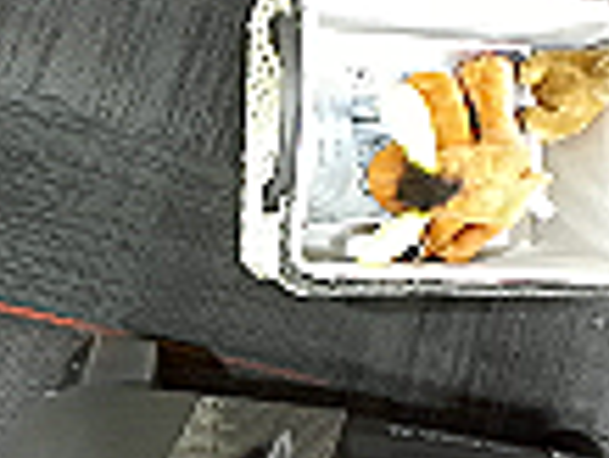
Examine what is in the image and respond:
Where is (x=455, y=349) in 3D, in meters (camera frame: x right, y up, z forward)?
(0.193, -0.154, 0.620)

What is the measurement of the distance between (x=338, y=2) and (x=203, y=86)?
156 millimetres

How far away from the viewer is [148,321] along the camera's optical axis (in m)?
0.508

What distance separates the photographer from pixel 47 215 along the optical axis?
0.481 m

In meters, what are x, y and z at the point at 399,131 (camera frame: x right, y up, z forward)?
(0.072, 0.074, 0.376)

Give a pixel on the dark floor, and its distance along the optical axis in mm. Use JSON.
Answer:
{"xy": [69, 181], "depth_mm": 487}

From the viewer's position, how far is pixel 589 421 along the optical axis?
0.692 meters

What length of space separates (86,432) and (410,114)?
0.983ft

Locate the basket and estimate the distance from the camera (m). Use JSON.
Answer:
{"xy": [589, 198], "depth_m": 0.526}

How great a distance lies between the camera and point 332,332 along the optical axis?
569 millimetres

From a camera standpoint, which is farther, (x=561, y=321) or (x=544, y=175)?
(x=561, y=321)

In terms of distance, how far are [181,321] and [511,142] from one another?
1.196ft

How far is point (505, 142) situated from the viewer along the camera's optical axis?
44.5 centimetres

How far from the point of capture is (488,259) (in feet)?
1.796

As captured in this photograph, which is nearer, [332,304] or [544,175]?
[544,175]

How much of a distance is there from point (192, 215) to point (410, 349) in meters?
0.302

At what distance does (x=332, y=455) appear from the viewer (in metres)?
0.345

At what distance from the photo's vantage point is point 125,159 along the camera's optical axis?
0.501 metres
